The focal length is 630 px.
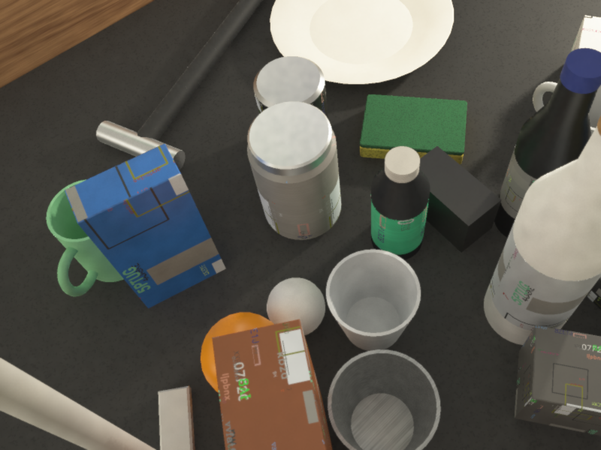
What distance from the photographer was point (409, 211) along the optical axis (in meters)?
0.568

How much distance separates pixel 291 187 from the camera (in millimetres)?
581

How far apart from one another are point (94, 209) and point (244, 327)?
16.5 cm

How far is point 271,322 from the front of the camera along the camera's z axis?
588 mm

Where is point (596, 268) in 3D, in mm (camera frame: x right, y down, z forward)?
(212, 31, 452)

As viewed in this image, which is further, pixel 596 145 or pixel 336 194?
pixel 336 194

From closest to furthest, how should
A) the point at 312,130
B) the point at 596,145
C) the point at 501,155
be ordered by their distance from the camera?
the point at 596,145, the point at 312,130, the point at 501,155

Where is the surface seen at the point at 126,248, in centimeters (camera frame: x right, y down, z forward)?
(-15.4, 2.1, 55.6)

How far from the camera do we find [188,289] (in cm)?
66.3

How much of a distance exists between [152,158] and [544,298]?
0.337 metres

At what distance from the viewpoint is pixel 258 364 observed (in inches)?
15.68

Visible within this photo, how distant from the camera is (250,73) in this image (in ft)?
2.636

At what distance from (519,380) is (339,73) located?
1.346 ft

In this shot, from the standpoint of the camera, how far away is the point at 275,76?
25.58 inches

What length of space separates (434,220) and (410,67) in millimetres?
207

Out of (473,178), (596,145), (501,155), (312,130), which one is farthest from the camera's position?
(501,155)

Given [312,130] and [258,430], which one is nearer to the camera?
[258,430]

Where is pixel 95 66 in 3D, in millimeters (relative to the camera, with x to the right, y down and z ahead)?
(-273, -211, 838)

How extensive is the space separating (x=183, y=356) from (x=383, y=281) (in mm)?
212

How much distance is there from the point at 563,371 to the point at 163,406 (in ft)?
1.169

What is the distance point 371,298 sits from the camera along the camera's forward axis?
0.633 metres

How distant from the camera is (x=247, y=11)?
0.832 meters
